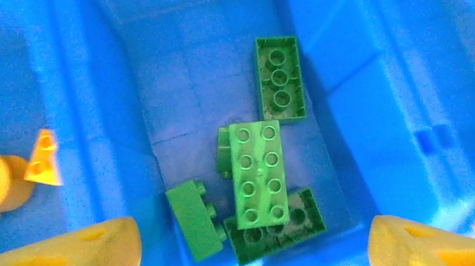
Prompt: Which has less clearance from the photo's bottom edge, the green lego @ 205,236 or the long green brick @ 278,59?
Response: the green lego

Prompt: If someone behind the camera can't find the green lego @ 205,236, should I say check to the left or right of the long green brick @ 278,59?
Response: left

Prompt: Sorting the long green brick @ 278,59 and the green lego @ 205,236 by pixel row counted from the top, smallest first, which ends up first in the list: the long green brick @ 278,59 or the green lego @ 205,236?
Response: the long green brick

Prompt: If someone said the green lego @ 205,236 is to the right of the long green brick @ 278,59 in this photo, would they be right?
Response: no

